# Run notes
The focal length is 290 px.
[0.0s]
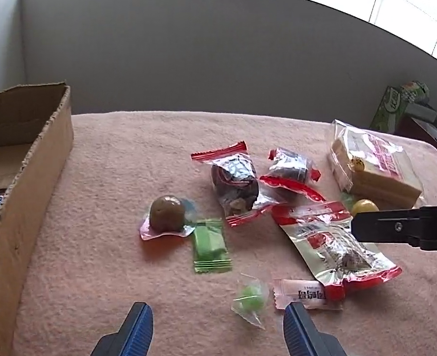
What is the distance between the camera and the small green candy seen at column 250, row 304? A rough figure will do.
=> Approx. 6 in
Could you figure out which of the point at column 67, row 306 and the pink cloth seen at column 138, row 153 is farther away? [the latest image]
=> The pink cloth seen at column 138, row 153
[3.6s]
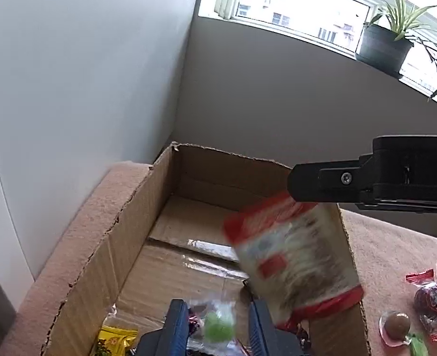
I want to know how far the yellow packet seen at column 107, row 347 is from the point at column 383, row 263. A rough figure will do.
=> Approx. 12 in
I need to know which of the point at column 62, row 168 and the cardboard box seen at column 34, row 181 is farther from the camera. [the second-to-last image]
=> The point at column 62, row 168
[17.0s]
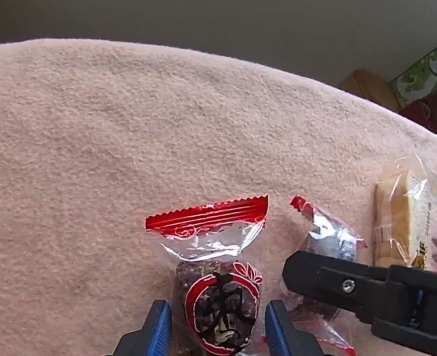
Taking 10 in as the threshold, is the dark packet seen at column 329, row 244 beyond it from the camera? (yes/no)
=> No
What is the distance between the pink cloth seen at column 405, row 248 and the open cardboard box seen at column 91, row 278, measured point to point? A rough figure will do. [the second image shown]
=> Approx. 14 in
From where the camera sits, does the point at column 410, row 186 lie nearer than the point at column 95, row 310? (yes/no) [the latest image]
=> No
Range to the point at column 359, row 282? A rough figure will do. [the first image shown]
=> Approx. 7 in
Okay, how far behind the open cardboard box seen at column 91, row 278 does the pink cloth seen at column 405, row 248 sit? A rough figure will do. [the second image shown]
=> Approx. 7 in
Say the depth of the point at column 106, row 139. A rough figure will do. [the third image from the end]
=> Approx. 11 in
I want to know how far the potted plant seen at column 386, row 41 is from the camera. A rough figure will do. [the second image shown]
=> Approx. 23 in
